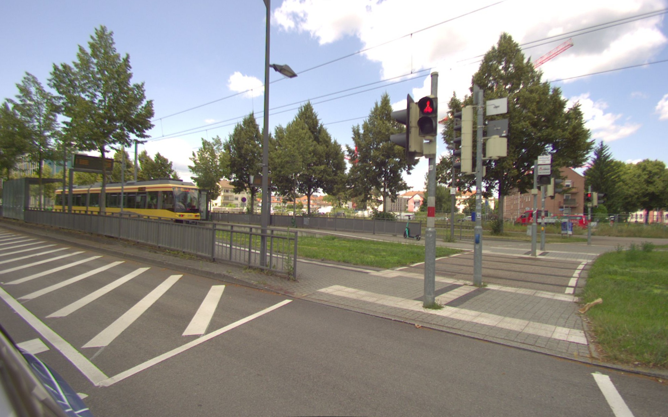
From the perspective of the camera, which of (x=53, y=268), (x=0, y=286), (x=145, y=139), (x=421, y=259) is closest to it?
(x=0, y=286)

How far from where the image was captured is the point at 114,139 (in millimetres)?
14261

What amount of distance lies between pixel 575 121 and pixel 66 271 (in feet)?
87.5

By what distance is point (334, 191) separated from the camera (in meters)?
34.4

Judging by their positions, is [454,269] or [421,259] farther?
[421,259]

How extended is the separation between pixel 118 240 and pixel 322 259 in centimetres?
736

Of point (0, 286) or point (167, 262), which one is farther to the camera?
point (167, 262)

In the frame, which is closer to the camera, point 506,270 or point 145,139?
point 506,270

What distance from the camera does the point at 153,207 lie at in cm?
2491

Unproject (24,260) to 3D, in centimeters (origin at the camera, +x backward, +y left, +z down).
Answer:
(-965, 846, 145)

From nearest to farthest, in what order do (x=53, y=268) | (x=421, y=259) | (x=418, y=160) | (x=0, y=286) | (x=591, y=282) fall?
(x=0, y=286) < (x=591, y=282) < (x=53, y=268) < (x=421, y=259) < (x=418, y=160)

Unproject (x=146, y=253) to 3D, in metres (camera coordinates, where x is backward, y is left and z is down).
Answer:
(-10.08, 5.28, 1.31)

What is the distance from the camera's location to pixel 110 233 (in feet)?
41.2

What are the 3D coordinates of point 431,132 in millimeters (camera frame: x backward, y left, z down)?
(-4976, -1479, -1038)

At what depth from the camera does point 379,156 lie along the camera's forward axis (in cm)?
3030

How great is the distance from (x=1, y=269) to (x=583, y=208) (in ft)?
281

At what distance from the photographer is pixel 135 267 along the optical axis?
8734 mm

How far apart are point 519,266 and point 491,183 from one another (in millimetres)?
18674

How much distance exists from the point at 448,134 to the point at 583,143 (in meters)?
8.87

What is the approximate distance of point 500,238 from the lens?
74.0ft

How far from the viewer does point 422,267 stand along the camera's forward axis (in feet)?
31.0

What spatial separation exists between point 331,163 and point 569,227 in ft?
74.8

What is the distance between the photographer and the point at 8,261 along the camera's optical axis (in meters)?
9.42
